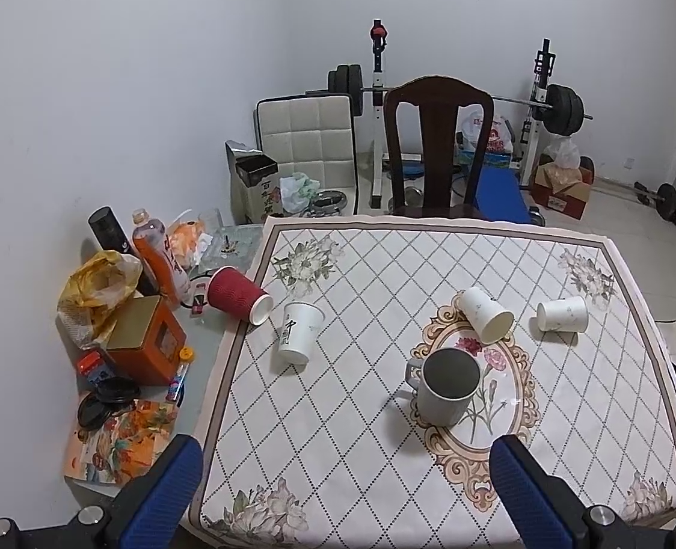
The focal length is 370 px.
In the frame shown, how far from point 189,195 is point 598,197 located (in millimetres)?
2798

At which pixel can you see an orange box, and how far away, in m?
(146, 339), 0.539 m

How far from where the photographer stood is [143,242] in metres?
0.627

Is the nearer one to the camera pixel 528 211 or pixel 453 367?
pixel 453 367

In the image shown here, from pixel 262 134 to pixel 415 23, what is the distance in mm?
1268

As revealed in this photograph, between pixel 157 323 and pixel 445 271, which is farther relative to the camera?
pixel 445 271

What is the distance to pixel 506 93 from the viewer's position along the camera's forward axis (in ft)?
6.813

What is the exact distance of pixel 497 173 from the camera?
198.6cm

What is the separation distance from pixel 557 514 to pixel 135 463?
58.4 cm

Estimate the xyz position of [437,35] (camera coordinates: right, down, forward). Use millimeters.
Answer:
(591, -1506, 1878)

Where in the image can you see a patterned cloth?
[341,465]

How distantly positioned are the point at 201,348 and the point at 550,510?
0.679 m

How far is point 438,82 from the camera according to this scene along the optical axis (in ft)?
3.947

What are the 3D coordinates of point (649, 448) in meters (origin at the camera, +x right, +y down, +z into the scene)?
(0.544, 0.273, 0.414)

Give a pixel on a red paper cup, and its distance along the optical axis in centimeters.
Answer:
(239, 294), 65.4 centimeters

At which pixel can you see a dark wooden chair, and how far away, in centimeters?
(436, 147), 133.9 centimeters

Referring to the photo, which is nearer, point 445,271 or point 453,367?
point 453,367

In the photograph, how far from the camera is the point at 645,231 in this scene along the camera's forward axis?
79.38 inches

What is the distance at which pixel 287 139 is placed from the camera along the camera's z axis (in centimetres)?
151.2

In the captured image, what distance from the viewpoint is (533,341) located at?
23.72 inches

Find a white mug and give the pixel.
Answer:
[445, 385]

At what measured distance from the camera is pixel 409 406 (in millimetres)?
538
